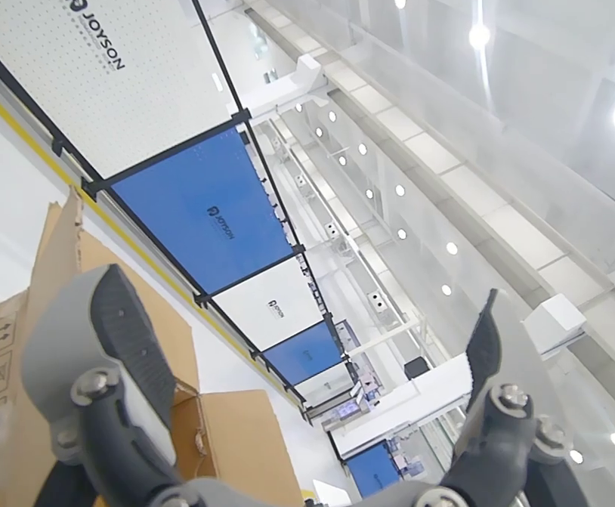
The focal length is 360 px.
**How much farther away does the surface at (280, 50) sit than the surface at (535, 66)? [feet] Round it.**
11

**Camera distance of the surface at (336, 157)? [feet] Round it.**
27

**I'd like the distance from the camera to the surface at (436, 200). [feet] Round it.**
21

